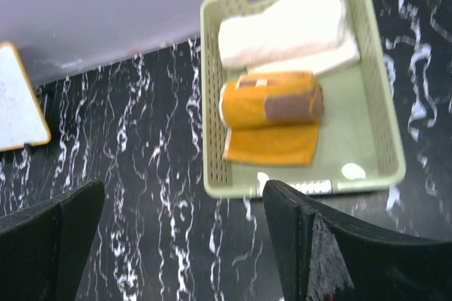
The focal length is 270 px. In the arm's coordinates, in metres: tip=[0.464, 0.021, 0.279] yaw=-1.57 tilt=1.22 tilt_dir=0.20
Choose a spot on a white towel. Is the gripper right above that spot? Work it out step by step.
White towel: pixel (298, 29)
Where the gripper would land: (276, 213)
Offset right in the picture ≈ 0.062 m
Offset up in the picture ≈ 0.230 m
Picture right, in the arm's axes = (cos(yaw), sin(yaw)) = (cos(-1.57), sin(-1.57)) = (0.001, -1.000)
Picture up, in the arm's axes = (-sin(yaw), cos(yaw)) = (1.000, 0.001)
Move = offset right · picture right + offset up · picture up = 0.062 · (0.001, -1.000) + 0.230 · (1.000, 0.001) = (0.230, -0.062) m
New position = tip + move = (0.464, 0.021) + (0.230, -0.062) = (0.694, -0.041) m
Distance to move = √(0.230² + (-0.062)²) = 0.238 m
Lined up (within 0.02 m)? 0.238 ≥ 0.02, so no
